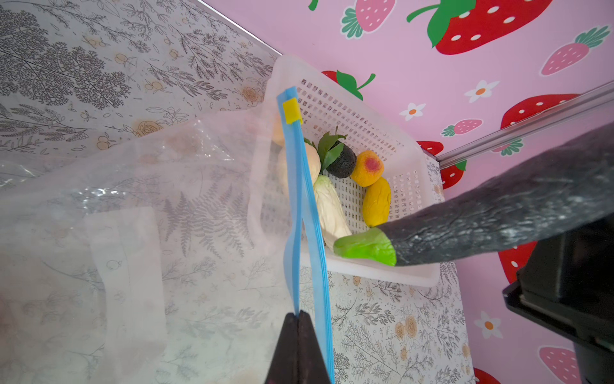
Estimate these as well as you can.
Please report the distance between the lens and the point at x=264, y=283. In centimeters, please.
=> 31.1
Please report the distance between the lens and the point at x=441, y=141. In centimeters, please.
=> 69.6
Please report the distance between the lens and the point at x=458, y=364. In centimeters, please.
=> 51.2
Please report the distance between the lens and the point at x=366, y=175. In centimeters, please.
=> 41.3
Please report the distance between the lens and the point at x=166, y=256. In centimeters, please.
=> 25.7
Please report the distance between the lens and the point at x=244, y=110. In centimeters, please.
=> 36.1
